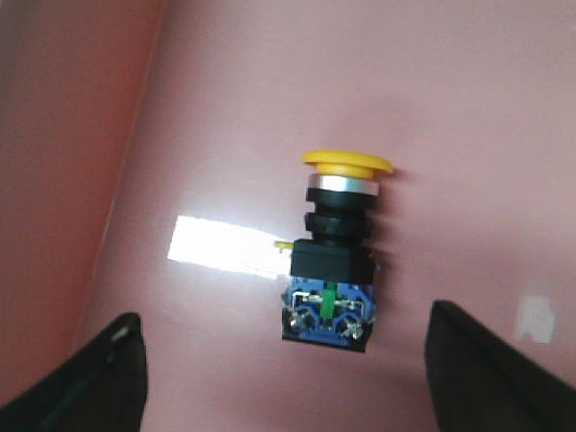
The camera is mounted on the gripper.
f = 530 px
[INFO] point (378, 152) camera distance: 24.2 cm
[INFO] point (334, 95) observed depth: 24.6 cm
[INFO] point (169, 121) camera depth: 25.1 cm
